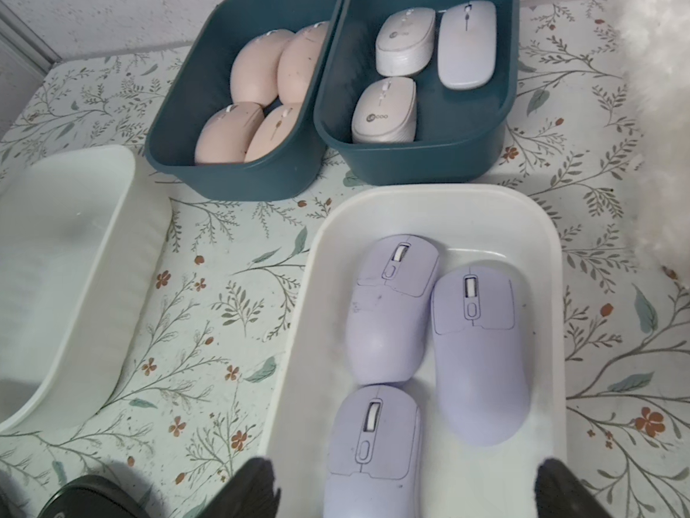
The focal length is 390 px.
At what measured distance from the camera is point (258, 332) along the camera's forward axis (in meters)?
0.348

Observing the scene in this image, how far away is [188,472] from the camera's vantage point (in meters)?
0.316

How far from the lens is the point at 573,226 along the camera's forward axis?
0.283 metres

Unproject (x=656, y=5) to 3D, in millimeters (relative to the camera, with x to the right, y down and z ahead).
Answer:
(180, -136, 202)

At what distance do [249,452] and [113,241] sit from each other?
0.203m

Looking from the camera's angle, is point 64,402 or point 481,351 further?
point 64,402

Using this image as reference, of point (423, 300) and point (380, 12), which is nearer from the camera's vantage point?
point (423, 300)

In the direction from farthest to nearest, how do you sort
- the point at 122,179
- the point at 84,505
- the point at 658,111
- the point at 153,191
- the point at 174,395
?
the point at 122,179
the point at 153,191
the point at 174,395
the point at 84,505
the point at 658,111

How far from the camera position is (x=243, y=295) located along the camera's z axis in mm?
371

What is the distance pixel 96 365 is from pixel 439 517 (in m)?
0.285

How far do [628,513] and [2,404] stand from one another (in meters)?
0.523

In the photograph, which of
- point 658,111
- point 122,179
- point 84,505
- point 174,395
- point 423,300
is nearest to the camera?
point 658,111

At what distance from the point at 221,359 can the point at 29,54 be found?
68.5cm

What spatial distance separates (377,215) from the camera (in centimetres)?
30.0

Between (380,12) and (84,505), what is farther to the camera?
(380,12)

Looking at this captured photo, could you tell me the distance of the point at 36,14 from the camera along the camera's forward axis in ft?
2.266

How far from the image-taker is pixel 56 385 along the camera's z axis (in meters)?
0.308

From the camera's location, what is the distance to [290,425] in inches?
10.00

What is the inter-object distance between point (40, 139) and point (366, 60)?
48.7 cm

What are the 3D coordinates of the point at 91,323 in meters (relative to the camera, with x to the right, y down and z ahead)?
(-0.194, 0.047, 0.341)

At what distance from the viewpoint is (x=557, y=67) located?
1.153ft

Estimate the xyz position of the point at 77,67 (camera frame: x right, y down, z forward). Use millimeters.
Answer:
(-407, -277, 683)

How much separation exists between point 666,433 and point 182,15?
2.379ft
